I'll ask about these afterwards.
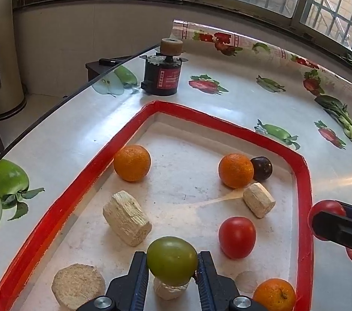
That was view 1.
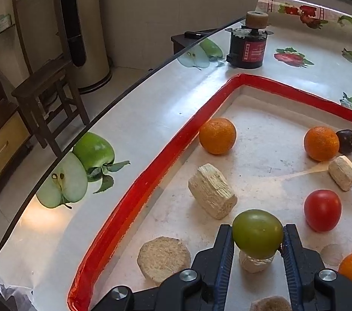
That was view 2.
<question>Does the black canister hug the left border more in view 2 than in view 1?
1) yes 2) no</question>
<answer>2) no</answer>
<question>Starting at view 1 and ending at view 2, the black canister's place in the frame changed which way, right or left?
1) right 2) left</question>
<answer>1) right</answer>
